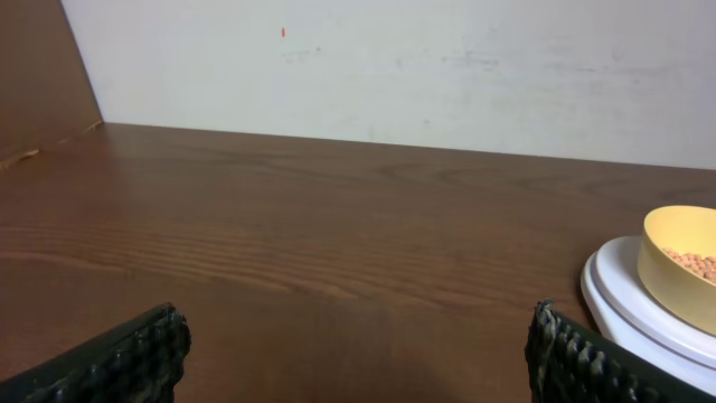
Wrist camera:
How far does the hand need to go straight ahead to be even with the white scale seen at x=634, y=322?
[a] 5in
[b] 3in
a
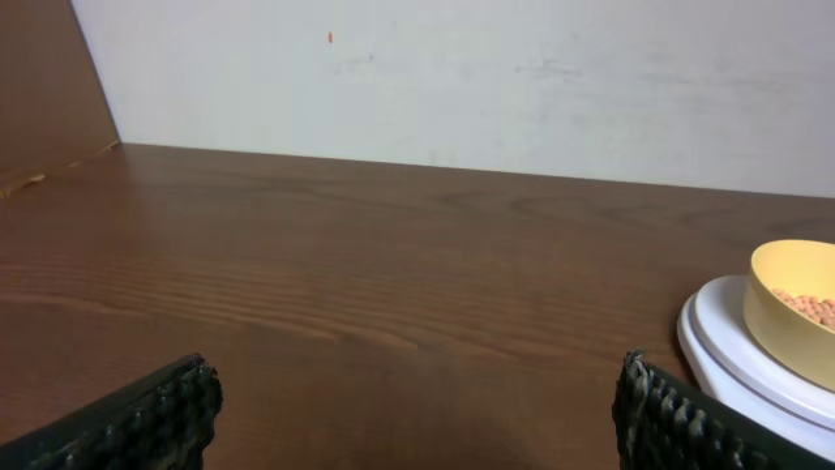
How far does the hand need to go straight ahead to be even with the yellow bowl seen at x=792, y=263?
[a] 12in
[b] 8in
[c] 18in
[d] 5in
b
